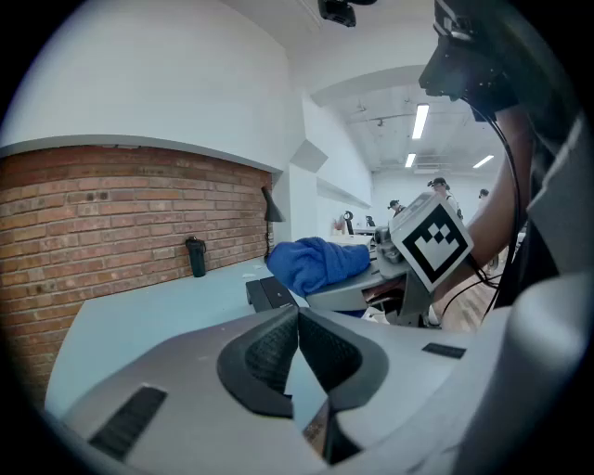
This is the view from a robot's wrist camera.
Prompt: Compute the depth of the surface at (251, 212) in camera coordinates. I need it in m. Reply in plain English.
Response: 0.971 meters, roughly.

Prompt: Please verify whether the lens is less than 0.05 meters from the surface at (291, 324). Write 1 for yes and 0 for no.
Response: 0

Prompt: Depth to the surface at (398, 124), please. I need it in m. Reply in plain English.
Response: About 2.055 meters from the camera.

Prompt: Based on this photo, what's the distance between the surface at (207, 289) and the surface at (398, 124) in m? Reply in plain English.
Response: Around 3.843 meters, point to point.

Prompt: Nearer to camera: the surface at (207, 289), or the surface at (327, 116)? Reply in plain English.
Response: The surface at (207, 289).

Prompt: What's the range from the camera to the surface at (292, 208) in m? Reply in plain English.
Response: That's 1.070 meters.

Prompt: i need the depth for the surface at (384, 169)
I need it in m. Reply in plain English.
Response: The camera is 3.850 meters from the surface at (384, 169).

